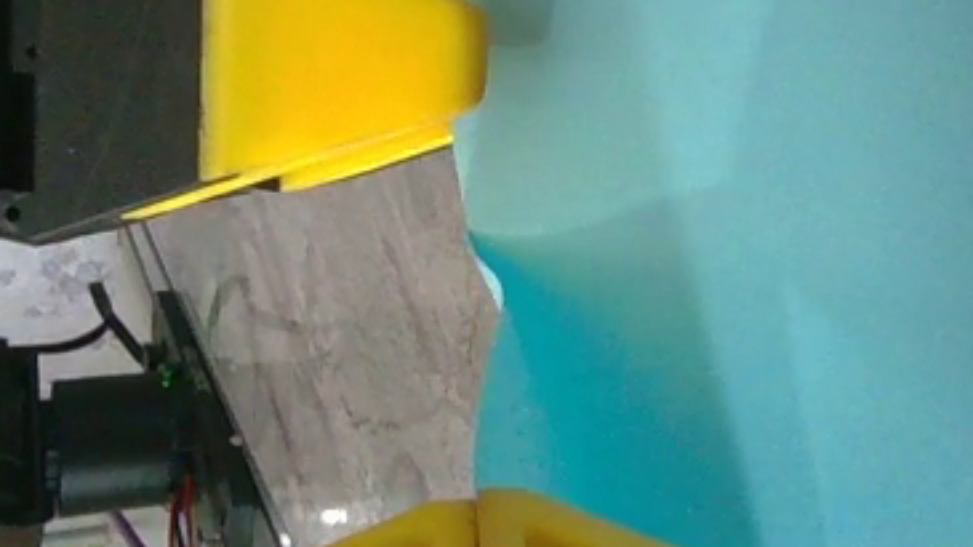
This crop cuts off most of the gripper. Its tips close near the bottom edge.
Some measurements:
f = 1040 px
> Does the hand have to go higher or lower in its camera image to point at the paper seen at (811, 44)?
Up
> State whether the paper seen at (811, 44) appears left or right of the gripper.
Right
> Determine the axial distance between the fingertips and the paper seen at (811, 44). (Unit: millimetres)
44mm
